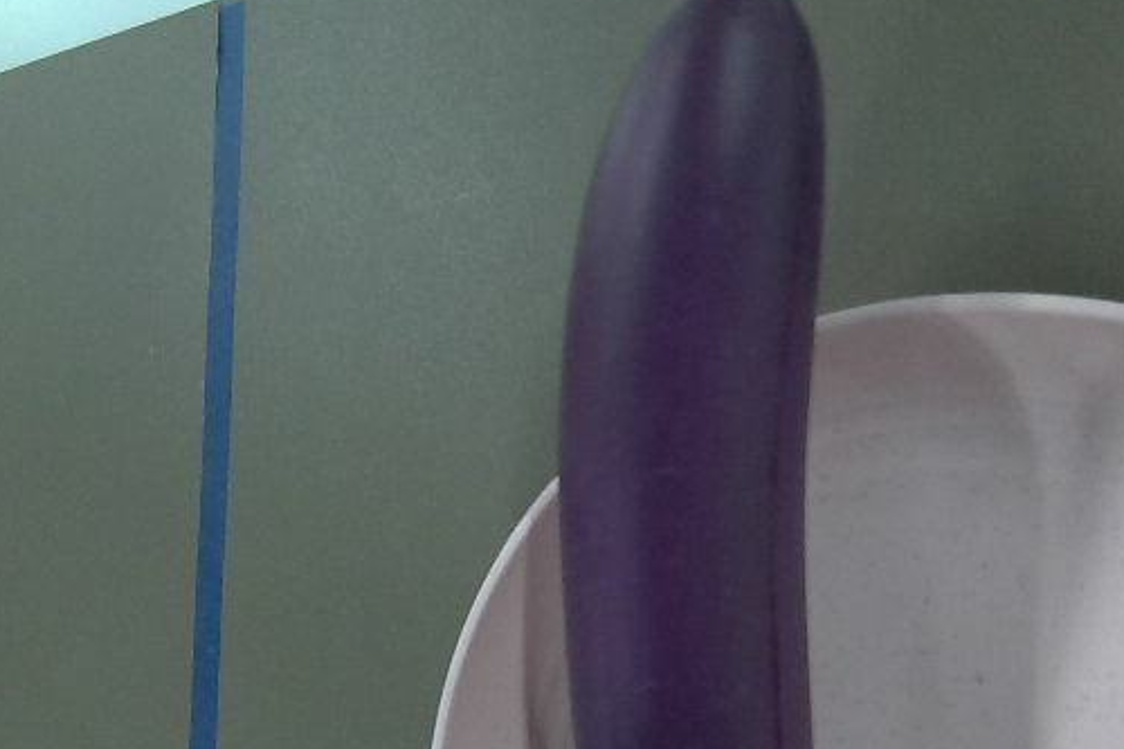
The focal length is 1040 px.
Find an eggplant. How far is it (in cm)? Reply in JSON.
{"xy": [698, 250], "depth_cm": 15.3}
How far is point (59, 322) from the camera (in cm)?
33.8
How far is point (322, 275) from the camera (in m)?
0.284
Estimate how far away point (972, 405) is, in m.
0.188
